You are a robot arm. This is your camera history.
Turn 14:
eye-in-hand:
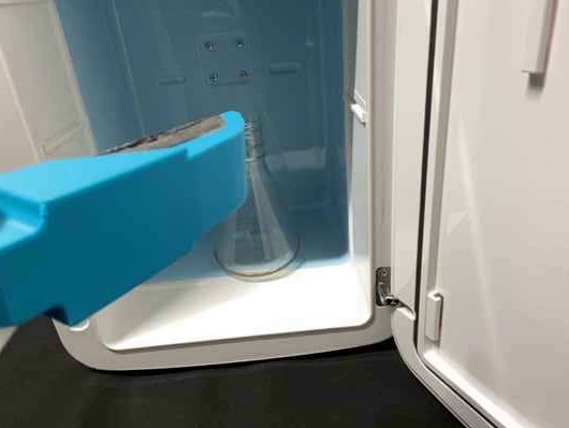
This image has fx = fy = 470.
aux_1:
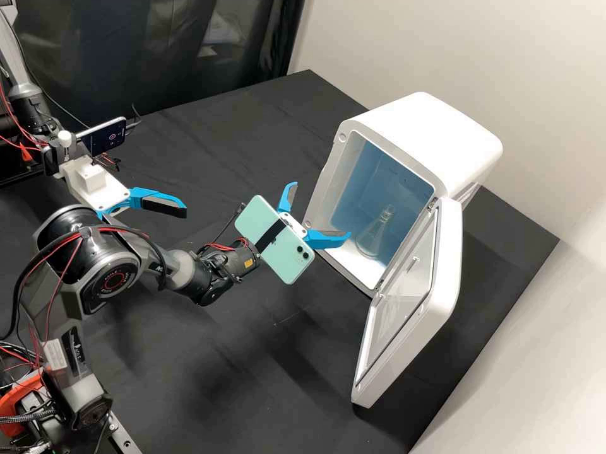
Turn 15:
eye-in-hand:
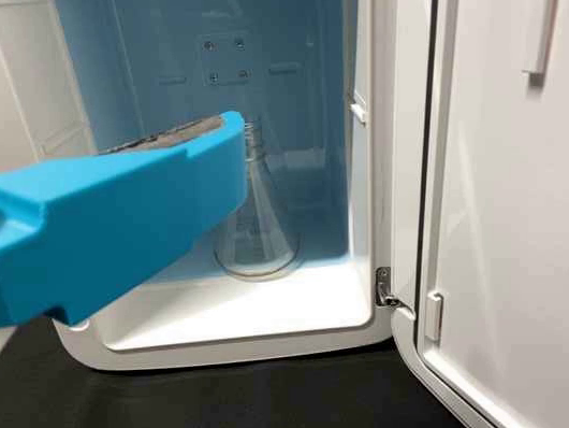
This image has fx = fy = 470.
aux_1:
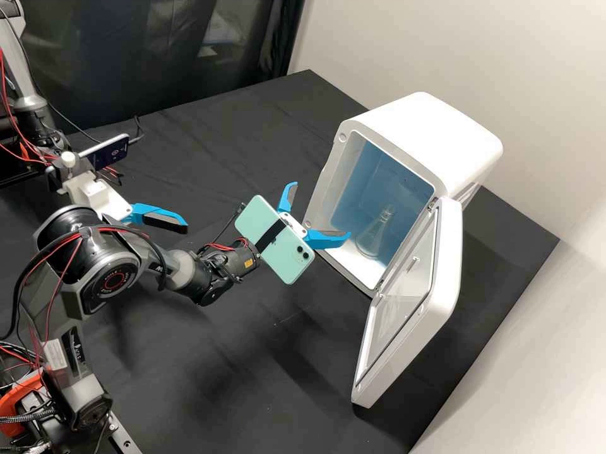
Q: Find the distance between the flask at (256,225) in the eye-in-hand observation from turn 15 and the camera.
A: 427 millimetres
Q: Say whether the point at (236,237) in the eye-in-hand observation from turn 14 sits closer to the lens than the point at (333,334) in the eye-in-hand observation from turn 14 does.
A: No
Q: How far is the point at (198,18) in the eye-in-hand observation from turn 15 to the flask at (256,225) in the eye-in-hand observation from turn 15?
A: 203 millimetres
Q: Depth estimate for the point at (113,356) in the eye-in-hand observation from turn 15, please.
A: 372 millimetres
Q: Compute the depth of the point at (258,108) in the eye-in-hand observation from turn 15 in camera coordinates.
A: 488 millimetres
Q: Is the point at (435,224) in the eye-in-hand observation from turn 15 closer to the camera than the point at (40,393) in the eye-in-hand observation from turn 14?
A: Yes
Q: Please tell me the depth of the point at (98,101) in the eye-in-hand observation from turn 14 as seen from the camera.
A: 391 millimetres
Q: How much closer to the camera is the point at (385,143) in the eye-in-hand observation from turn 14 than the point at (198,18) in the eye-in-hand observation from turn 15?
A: 147 millimetres
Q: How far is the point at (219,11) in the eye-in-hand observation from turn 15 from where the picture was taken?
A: 444 millimetres
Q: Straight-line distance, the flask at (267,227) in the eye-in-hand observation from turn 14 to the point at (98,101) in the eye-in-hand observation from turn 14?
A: 179 millimetres
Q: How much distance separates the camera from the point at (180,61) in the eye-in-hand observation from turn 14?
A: 462 millimetres
